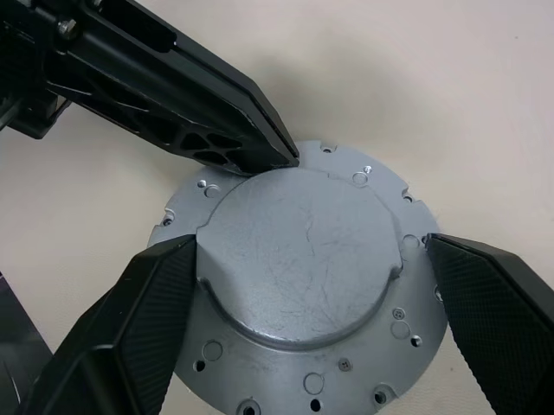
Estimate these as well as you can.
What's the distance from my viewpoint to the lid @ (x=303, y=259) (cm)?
9.2 cm.
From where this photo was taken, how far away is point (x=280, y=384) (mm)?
82 mm.
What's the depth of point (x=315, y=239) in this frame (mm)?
94 mm.
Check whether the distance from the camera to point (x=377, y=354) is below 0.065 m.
No.
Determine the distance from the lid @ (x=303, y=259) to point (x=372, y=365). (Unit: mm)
33 mm.
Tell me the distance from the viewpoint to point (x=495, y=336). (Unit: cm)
6.7 cm.
